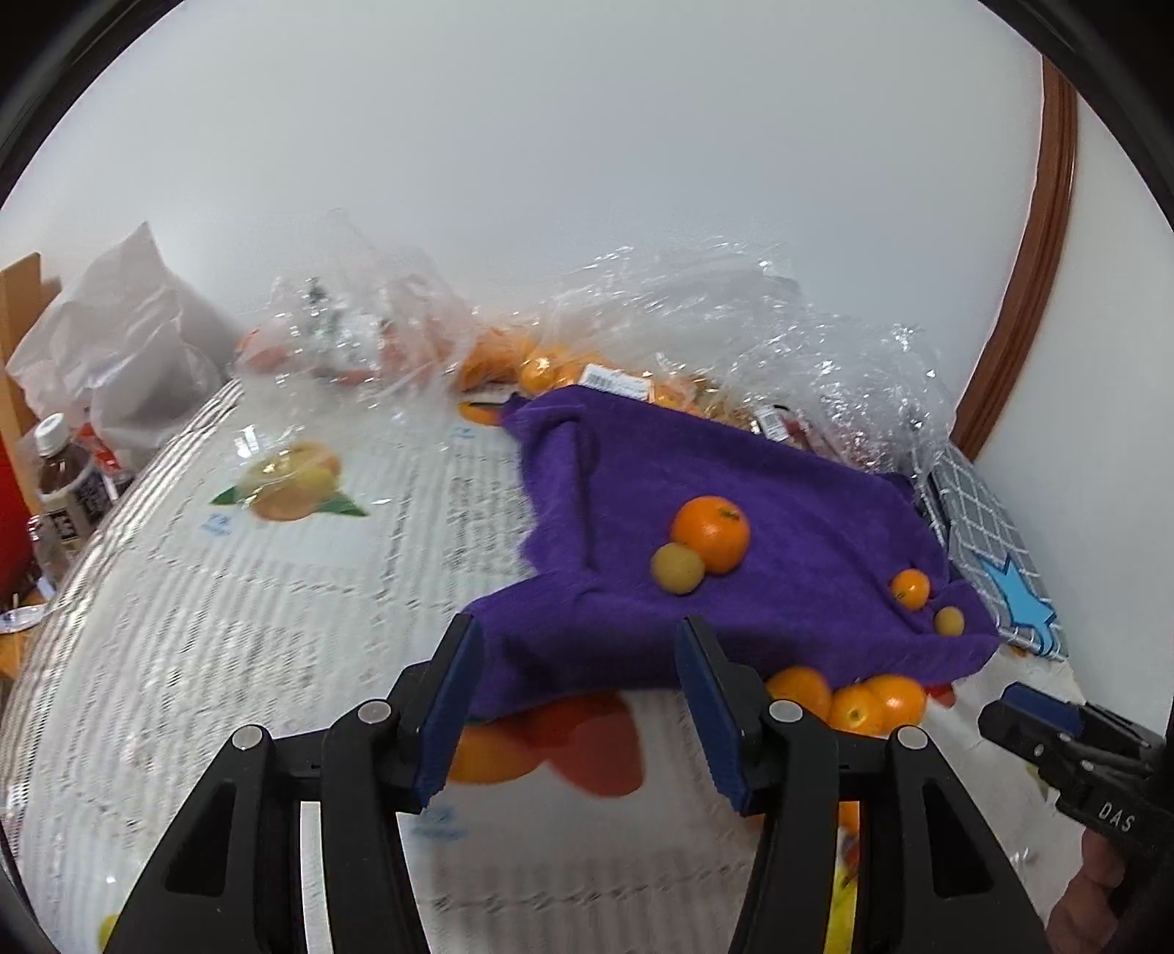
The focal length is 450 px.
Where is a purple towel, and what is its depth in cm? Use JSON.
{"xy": [609, 468], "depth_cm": 30.0}
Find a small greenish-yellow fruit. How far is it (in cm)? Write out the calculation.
Pixel: (679, 568)
Edges: (659, 549), (696, 587)
Size in pixels = √((696 − 659)² + (587 − 549)²) = 53 px
True size ≈ 2.6 cm
Distance = focal length × true size / size in pixels = 450 × 2.6 / 53 = 22.1 cm
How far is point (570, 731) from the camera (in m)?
0.150
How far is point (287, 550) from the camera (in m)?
0.175
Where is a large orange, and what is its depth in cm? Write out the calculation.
Pixel: (711, 525)
Edges: (683, 504), (743, 557)
Size in pixels = √((743 − 683)² + (557 − 504)²) = 80 px
True size ≈ 4.2 cm
Distance = focal length × true size / size in pixels = 450 × 4.2 / 80 = 23.6 cm
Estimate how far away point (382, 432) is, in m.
0.265
